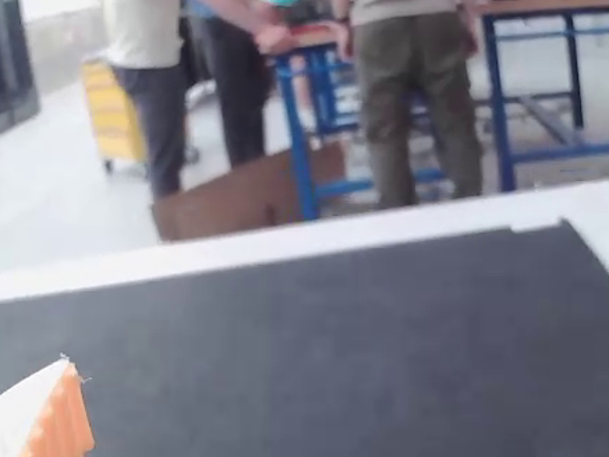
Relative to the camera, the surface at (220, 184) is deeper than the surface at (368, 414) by 2.20 m.
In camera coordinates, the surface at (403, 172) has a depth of 2.49 m.
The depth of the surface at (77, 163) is 4.97 m.
